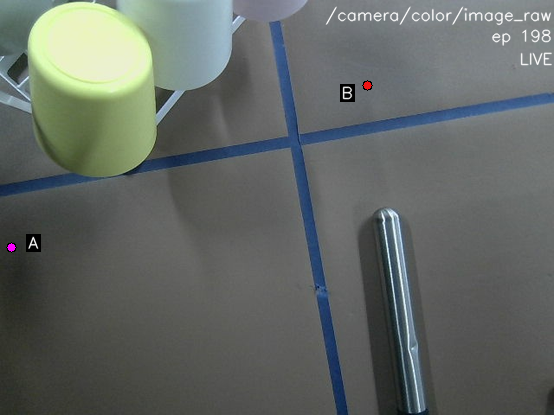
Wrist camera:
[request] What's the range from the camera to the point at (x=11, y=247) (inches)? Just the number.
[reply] 13.5
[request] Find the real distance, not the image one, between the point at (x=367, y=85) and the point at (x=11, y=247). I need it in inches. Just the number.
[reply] 13.3
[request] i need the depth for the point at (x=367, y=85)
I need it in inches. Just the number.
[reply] 13.9
